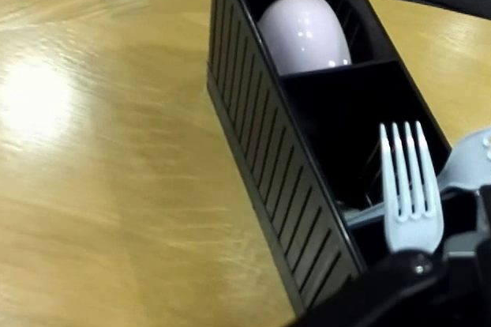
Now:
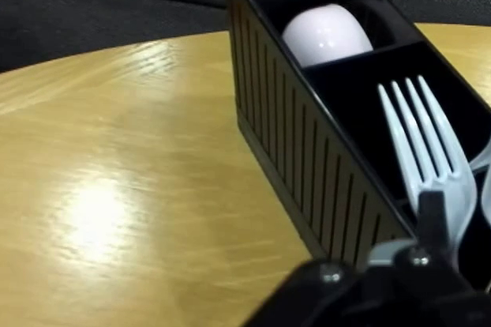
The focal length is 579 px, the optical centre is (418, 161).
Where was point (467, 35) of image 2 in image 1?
[441, 18]
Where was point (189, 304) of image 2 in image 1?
[140, 260]
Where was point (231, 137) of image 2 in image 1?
[198, 96]
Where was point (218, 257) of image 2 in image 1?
[172, 218]
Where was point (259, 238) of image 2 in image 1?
[213, 203]
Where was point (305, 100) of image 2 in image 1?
[277, 105]
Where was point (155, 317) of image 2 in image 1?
[106, 268]
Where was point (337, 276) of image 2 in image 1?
on the gripper
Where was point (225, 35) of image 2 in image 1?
out of view
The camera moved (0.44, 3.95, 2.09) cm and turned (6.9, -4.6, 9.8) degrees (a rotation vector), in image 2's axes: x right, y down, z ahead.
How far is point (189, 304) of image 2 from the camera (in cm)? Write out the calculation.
Same point in image 1: (140, 260)
Lens distortion: small
Without the rotation = (140, 260) rotated by (-6.9, 4.6, -9.8) degrees = (214, 371)
Shift in y = 371 − 304 = 67 px
Pixels from centre = 371 − 161 = 210 px
Depth = (focal length × move down − pixels from centre × move ahead) ÷ shift = (579 × 3.95 − 210 × 2.09) ÷ 67 = (2287.05 − 438.9) ÷ 67 = 1848.15 ÷ 67 = 27.6 cm
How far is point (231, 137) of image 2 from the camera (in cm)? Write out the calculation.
Same point in image 1: (198, 96)
Lens distortion: small
Without the rotation = (198, 96) rotated by (-6.9, 4.6, -9.8) degrees = (248, 200)
Shift in y = 200 − 137 = 63 px
Pixels from centre = 200 − 161 = 39 px
Depth = (focal length × move down − pixels from centre × move ahead) ÷ shift = (579 × 3.95 − 39 × 2.09) ÷ 63 = (2287.05 − 81.51) ÷ 63 = 2205.54 ÷ 63 = 35.0 cm
